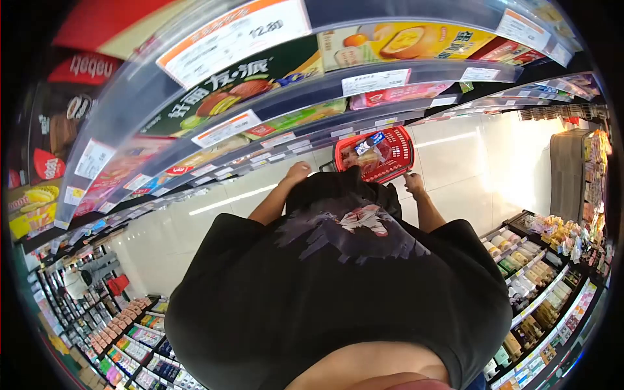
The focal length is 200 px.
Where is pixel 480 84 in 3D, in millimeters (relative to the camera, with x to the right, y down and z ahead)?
(470, -322, 345)

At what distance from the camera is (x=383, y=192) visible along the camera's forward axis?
0.534 metres

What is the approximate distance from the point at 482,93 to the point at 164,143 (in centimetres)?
74.6

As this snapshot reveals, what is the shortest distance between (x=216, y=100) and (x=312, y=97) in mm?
134

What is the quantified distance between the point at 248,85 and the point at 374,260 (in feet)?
0.809

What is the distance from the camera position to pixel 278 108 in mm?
263

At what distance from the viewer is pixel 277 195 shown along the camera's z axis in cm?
52.2

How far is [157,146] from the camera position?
0.776ft

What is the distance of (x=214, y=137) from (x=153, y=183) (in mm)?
457

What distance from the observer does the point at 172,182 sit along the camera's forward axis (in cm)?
57.5

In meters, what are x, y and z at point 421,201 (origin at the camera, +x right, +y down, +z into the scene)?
(0.323, 0.010, 0.539)

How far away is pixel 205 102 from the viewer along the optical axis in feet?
0.607

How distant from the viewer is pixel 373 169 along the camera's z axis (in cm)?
126.5

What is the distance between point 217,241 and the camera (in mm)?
309

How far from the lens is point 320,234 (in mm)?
255

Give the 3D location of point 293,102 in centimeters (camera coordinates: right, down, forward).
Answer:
(-3.0, -13.7, 26.2)
